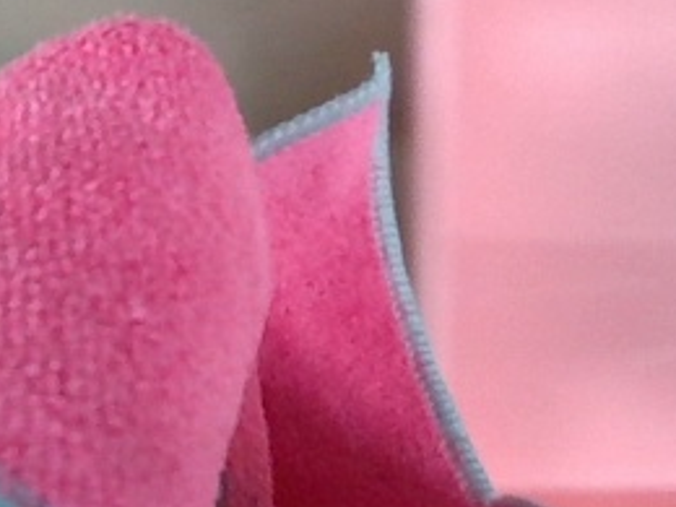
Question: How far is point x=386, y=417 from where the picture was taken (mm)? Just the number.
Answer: 193

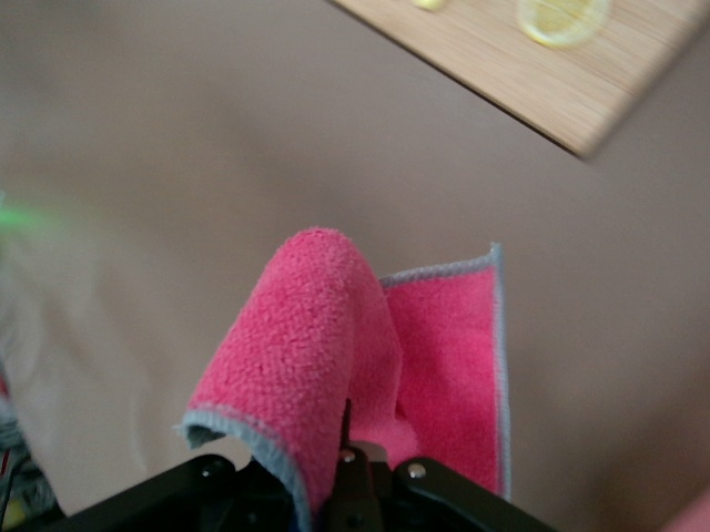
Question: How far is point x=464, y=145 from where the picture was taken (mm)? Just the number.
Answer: 395

